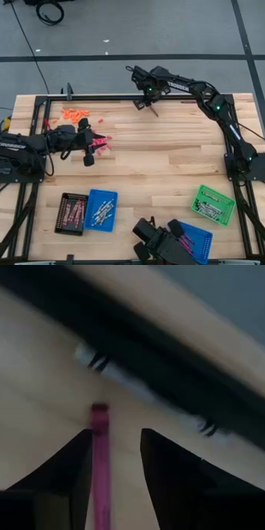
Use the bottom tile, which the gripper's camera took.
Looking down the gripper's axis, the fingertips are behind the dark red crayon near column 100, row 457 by 0.4 inches.
